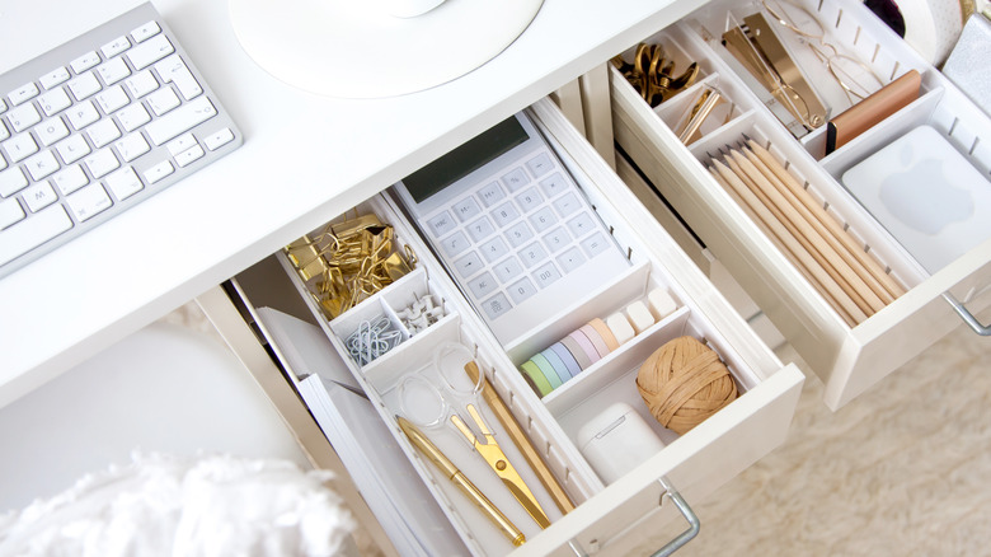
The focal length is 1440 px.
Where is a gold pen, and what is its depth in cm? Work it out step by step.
Position in the image: (460, 481)
Endpoints: (397, 416), (522, 543)
Span in pixels = √((522 - 397)² + (543 - 416)²) = 178 px
Actual span ≈ 12.6 cm
Depth = focal length × actual span / span in pixels = 1440 × 12.6 / 178 = 101.9 cm
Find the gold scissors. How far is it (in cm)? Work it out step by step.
Position in the image: (501, 464)
Endpoints: (455, 413), (546, 527)
Span in pixels = √((546 - 455)² + (527 - 413)²) = 146 px
Actual span ≈ 10.4 cm
Depth = focal length × actual span / span in pixels = 1440 × 10.4 / 146 = 102.6 cm
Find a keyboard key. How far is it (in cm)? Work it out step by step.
Position in the image: (181, 120)
Endpoints: (149, 136), (212, 104)
Span in pixels = √((212 - 149)² + (136 - 104)²) = 71 px
Actual span ≈ 4.6 cm
Depth = focal length × actual span / span in pixels = 1440 × 4.6 / 71 = 93.3 cm
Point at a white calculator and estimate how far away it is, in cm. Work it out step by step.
Position in the image: (511, 226)
Endpoints: (450, 153), (574, 303)
Span in pixels = √((574 - 450)² + (303 - 153)²) = 195 px
Actual span ≈ 14.6 cm
Depth = focal length × actual span / span in pixels = 1440 × 14.6 / 195 = 107.8 cm
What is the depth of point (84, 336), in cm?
90.4
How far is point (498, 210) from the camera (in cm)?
108.5
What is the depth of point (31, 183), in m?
0.93
